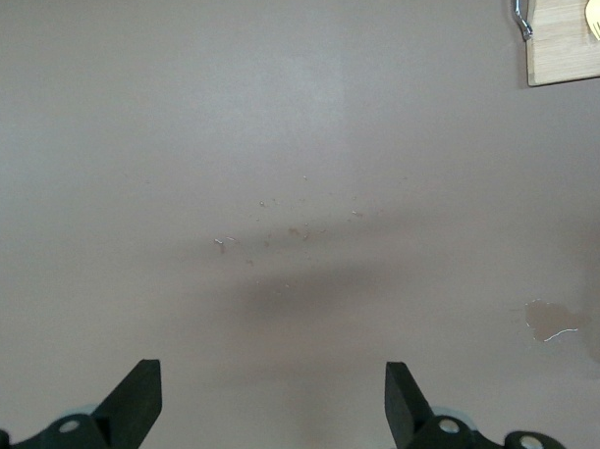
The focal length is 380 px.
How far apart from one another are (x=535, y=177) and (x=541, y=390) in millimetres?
342

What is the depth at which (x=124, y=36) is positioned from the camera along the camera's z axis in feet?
1.643

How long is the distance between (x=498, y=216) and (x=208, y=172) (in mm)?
421

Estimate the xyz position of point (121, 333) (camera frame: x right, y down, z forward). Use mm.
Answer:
(-274, 168, 578)

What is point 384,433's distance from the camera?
0.614 m

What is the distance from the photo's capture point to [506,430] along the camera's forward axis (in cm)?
61.5

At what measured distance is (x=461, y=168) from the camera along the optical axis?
53.8 cm

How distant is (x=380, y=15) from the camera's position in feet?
1.639

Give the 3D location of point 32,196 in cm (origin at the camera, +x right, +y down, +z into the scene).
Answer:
(-38.2, -4.0, 53.8)

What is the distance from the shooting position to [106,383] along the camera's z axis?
0.593 meters

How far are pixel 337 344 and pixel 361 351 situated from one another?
40 millimetres

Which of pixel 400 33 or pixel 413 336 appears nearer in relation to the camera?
pixel 400 33

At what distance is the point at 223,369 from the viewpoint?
0.590 m

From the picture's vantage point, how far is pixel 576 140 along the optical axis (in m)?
0.532

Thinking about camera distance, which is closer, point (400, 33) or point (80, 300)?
point (400, 33)

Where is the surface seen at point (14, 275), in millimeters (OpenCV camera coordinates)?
(-425, 77, 559)

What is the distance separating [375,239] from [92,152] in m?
0.419

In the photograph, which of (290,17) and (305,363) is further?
(305,363)

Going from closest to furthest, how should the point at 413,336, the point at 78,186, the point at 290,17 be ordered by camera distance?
the point at 290,17 < the point at 78,186 < the point at 413,336

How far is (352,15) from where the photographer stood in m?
0.499

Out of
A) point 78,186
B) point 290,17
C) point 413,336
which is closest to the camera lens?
point 290,17

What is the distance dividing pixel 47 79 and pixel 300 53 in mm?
342

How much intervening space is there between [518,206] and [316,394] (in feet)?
1.368
